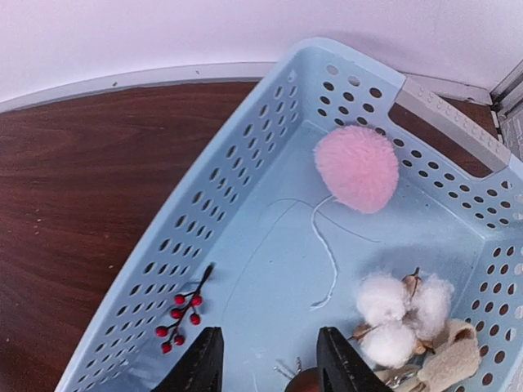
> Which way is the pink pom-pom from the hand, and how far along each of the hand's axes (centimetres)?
right 5.3, then up 4.1, then forward 9.3
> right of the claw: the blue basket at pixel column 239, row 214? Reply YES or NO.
NO.
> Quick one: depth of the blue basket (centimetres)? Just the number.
20.3
